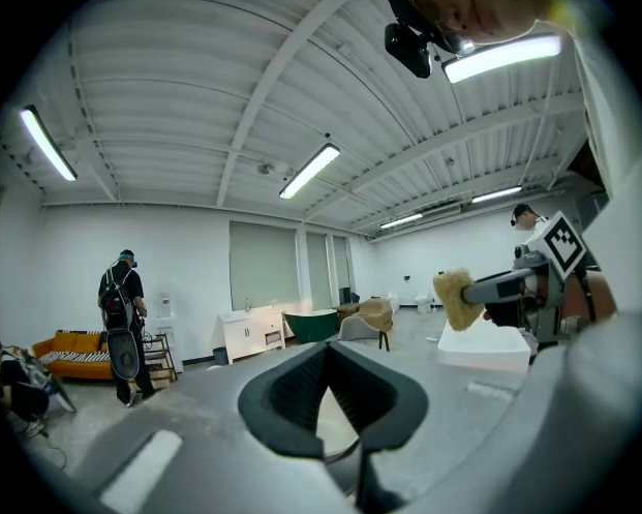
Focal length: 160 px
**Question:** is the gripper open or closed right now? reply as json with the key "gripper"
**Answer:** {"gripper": "open"}

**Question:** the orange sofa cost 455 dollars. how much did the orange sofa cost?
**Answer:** 455 dollars

**Question:** Ranking the surface at (271, 276) and the surface at (359, 233) by distance from the camera, which comes out farther? Format: JSON
**Answer:** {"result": "surface at (359, 233)"}

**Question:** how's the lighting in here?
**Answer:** bright, from overhead strip lights

**Question:** Which is the closer of the two, the surface at (385, 212) or the scrubber at (456, 298)? Format: JSON
**Answer:** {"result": "scrubber at (456, 298)"}

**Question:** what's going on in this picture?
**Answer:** a wide fisheye view from a gripper in a big white room with furniture, a few people wearing gear, and a fuzzy tan pad held up on the right.

**Question:** What depth does the camera see the surface at (450, 192) at in cm? Format: JSON
**Answer:** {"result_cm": 252}

